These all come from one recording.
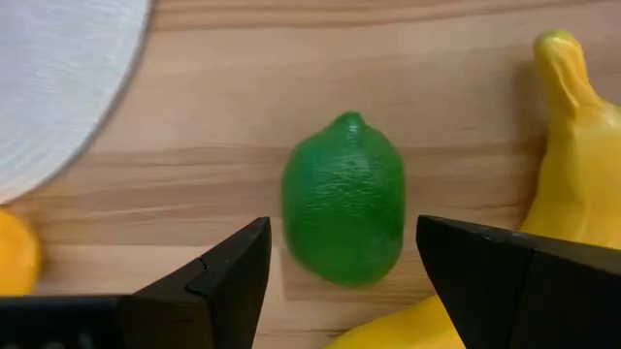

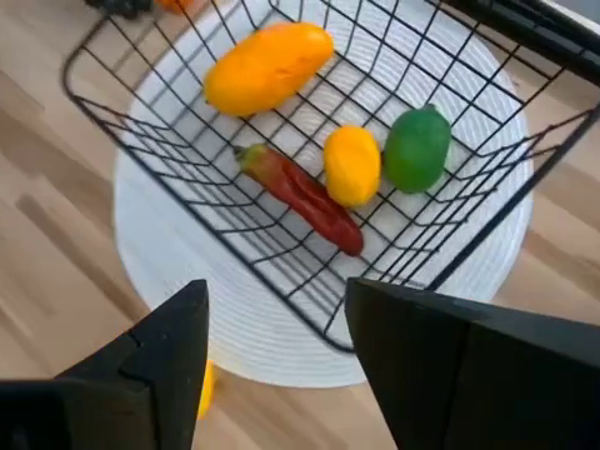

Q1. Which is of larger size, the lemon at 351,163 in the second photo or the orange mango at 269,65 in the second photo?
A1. the orange mango

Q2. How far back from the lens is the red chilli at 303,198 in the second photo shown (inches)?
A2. The camera is 13.2 inches from the red chilli at 303,198 in the second photo shown.

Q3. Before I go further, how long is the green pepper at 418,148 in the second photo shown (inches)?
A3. Looks like 2.8 inches.

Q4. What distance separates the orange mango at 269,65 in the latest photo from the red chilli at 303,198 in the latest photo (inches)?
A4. Best guess: 4.4 inches.

